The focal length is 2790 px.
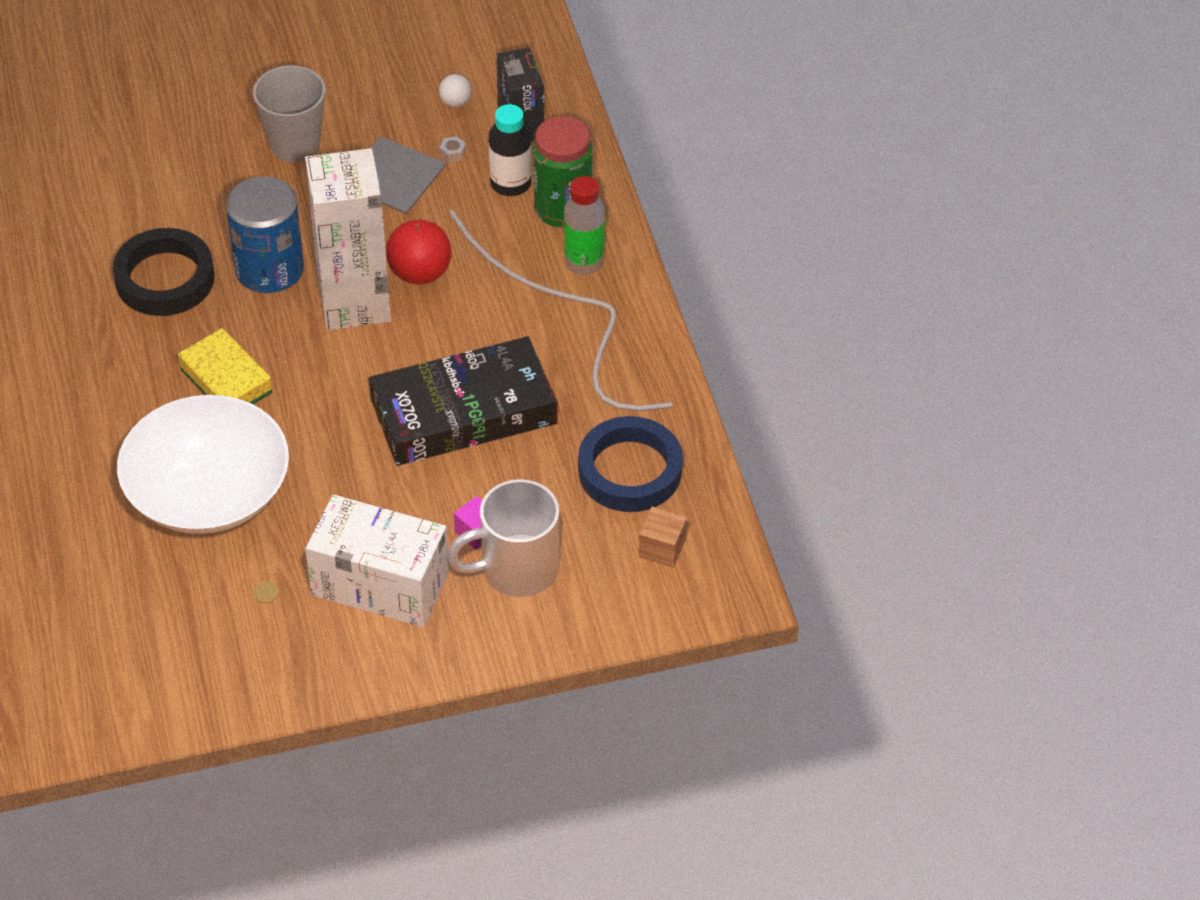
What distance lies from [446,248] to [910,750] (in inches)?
40.52

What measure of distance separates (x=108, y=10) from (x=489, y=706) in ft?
3.47

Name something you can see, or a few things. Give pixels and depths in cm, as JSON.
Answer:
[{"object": "box", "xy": [463, 400], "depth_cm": 283.1}]

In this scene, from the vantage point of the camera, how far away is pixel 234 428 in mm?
2823

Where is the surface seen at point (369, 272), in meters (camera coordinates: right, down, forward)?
(-0.238, -0.183, 2.880)

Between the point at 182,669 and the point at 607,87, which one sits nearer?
the point at 182,669

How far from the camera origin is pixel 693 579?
2.74 meters

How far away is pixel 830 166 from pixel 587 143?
132.6 cm

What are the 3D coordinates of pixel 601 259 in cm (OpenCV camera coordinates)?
(0.2, -20.4, 298.8)

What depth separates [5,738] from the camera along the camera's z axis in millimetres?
2618

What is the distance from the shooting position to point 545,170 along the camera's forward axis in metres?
2.96

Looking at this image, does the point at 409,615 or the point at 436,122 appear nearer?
the point at 409,615

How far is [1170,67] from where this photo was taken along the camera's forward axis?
4365mm

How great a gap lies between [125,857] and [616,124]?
143.2 centimetres

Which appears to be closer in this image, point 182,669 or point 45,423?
point 182,669

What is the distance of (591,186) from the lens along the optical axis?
9.564 ft

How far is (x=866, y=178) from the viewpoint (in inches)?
165.70

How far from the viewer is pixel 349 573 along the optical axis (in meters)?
2.67
